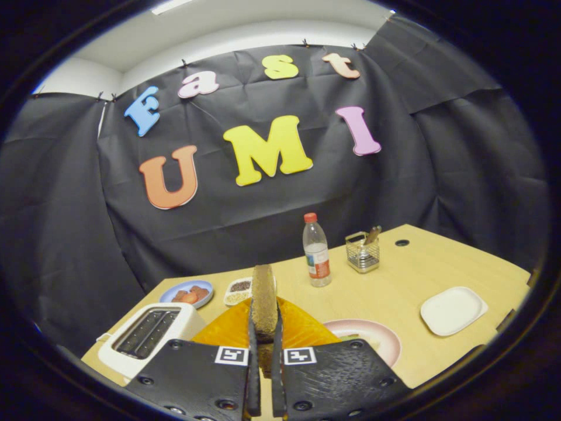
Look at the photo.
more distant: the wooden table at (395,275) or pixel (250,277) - Pixel (250,277)
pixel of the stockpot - Not in frame
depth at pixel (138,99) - 660 millimeters
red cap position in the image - (311,218)
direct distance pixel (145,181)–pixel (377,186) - 1154 millimeters
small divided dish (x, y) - (239,291)
